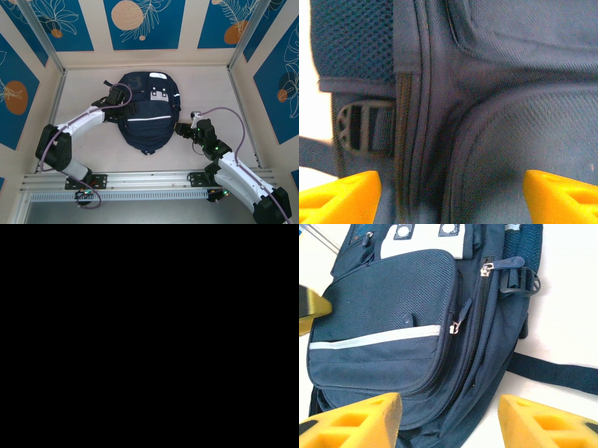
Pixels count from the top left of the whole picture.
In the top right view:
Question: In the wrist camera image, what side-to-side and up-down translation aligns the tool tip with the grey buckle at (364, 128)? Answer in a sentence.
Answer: Relative to where the gripper currently aims, the grey buckle at (364, 128) lies 0.054 meters left and 0.013 meters up.

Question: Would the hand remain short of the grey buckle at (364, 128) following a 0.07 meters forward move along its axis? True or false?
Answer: false

